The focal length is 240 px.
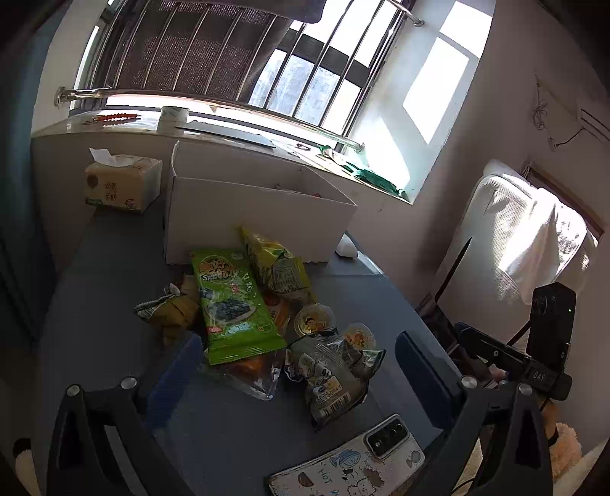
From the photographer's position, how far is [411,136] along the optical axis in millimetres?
739

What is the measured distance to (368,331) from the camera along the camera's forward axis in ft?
0.872

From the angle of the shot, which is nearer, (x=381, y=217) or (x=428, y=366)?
(x=428, y=366)

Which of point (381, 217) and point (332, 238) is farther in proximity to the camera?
point (381, 217)

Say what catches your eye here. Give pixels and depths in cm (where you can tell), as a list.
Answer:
- yellow chip bag (278, 267): 24.7 cm
- tissue box (122, 183): 28.4 cm
- clear jelly cup (314, 320)
- green seaweed bag (232, 301): 23.3 cm
- white cardboard box (259, 217): 29.6 cm
- grey printed pouch (331, 374): 18.2 cm

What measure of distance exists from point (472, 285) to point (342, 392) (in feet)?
2.444

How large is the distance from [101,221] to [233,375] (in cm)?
32.5

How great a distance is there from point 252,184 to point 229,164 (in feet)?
0.233

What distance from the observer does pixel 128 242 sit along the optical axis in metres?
0.270

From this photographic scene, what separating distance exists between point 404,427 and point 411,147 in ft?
2.937

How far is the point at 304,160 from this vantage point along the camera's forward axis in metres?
0.581

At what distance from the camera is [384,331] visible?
334mm

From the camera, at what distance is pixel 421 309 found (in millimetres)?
1335

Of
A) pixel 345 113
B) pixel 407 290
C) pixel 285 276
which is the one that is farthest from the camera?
pixel 407 290

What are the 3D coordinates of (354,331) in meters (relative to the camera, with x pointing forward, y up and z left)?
(0.257, -0.077, -0.061)

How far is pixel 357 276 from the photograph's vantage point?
436mm

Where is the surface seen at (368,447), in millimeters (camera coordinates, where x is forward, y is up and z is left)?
(166, -174, -65)

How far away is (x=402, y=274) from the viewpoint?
102.8 centimetres
